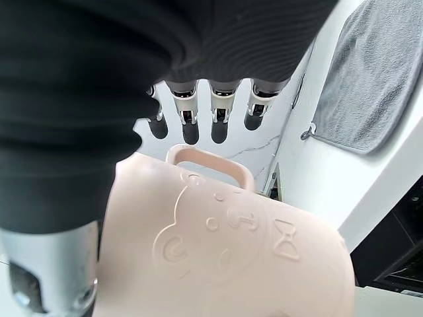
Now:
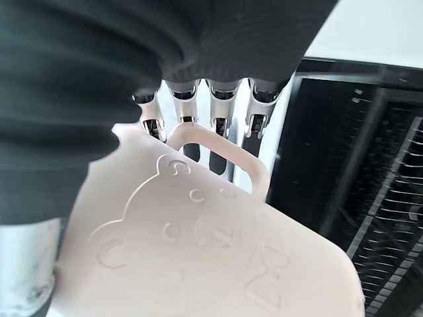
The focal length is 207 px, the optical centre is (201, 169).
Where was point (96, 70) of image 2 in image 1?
on the gripper
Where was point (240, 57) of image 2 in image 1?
on the gripper
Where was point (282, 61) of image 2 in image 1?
on the gripper
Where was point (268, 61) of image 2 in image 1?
on the gripper
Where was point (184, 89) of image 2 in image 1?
on the gripper
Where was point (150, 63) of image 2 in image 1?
on the gripper
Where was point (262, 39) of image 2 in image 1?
on the gripper
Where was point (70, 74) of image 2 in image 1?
on the gripper
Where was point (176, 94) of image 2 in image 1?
on the gripper
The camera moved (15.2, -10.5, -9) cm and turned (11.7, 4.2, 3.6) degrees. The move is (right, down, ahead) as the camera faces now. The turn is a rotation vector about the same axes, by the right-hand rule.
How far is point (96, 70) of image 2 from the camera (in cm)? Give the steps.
Same point in image 1: it moves with the camera, so can't triangulate
Depth by eye ≈ 4.4 cm
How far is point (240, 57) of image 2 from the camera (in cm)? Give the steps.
Same point in image 1: it moves with the camera, so can't triangulate
Depth by eye ≈ 6.9 cm
